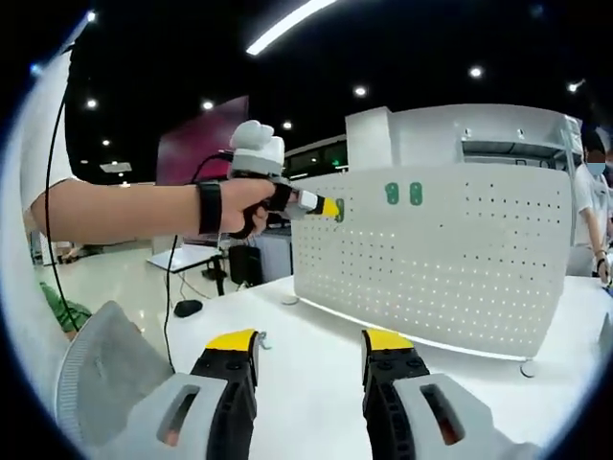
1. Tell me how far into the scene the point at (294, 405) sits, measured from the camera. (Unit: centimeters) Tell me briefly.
The point at (294, 405) sits 22.7 centimeters from the camera.
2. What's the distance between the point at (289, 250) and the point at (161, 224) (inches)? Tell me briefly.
From the point at (289, 250) to the point at (161, 224) it is 87.1 inches.
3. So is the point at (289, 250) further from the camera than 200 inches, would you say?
nope
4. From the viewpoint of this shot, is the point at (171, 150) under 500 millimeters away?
nope
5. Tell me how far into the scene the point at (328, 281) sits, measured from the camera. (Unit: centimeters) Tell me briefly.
Along the camera's viewing axis, the point at (328, 281) is 53.5 centimeters out.
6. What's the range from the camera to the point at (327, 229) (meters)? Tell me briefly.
Measured from the camera, the point at (327, 229) is 0.518 meters away.
